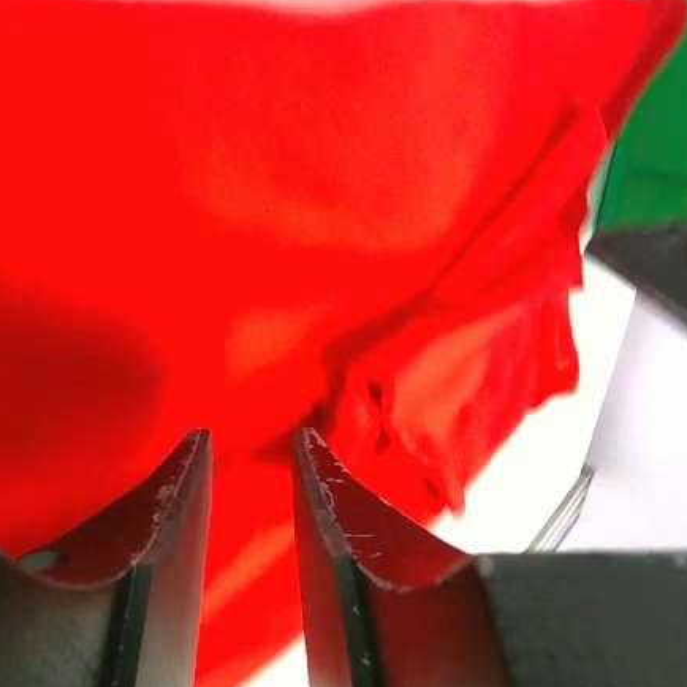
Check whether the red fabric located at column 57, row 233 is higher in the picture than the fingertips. yes
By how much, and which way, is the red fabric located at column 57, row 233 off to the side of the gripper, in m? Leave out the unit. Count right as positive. -0.035
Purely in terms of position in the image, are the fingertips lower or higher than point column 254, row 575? higher
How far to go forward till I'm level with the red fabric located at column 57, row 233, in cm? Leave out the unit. 1.3
